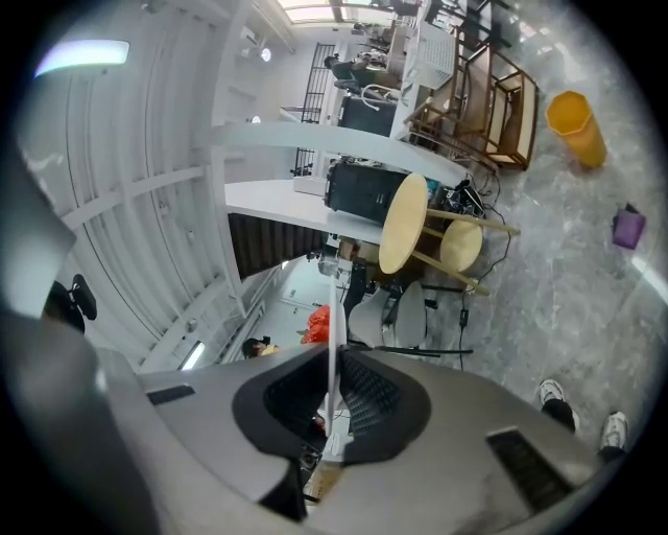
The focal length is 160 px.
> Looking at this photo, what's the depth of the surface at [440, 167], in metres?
1.037 m
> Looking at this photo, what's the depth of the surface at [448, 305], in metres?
1.122 m
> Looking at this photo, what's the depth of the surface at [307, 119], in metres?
4.757 m
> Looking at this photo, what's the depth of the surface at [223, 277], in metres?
2.256 m
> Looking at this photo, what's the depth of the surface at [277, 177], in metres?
5.985 m
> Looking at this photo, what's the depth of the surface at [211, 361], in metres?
2.264 m
